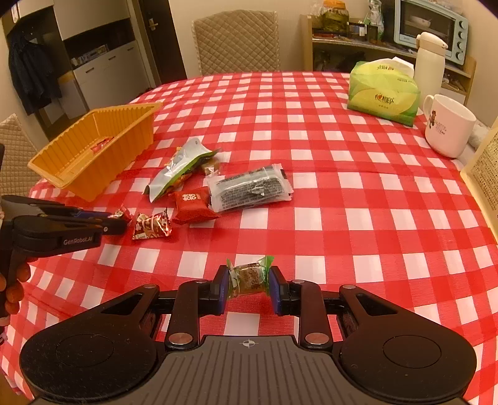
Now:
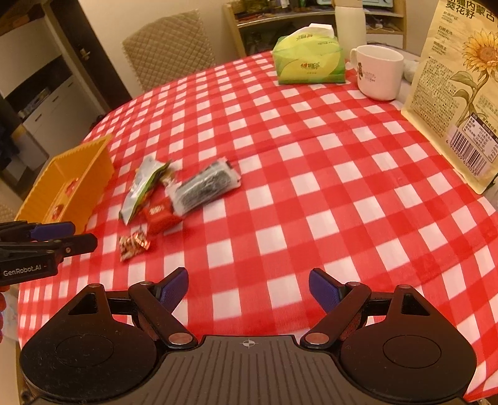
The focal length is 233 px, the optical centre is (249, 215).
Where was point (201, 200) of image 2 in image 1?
[244, 202]
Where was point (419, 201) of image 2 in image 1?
[462, 270]
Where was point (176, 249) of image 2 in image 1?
[199, 247]
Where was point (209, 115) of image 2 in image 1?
[269, 117]
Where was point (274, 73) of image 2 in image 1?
[344, 96]
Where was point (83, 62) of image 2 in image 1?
[148, 31]
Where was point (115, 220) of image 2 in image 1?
[138, 193]
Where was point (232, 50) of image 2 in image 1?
[299, 62]
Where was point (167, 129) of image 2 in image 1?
[221, 117]
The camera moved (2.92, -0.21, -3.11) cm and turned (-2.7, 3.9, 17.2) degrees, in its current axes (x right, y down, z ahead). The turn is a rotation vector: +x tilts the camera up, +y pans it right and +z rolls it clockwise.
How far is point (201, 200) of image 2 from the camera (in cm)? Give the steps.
In image 1: (244, 202)
Lens distortion: small
With the camera's turn undone = (244, 202) rotated by (2.7, -3.9, -17.2) degrees = (223, 195)
Parallax in x = 223 - 201 = 22 px
Pixels from centre = 223 - 249 = -26 px
Depth = (focal length * move right - pixels from centre * move ahead) / parallax = (233 * 2.92 - (-26) * (-3.11)) / 22 = (680.36 - 80.86) / 22 = 599.5 / 22 = 27.2 cm
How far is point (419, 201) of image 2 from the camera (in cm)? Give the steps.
In image 1: (462, 270)
Lens distortion: too large to triangulate
Depth by eye: about 20.9 cm
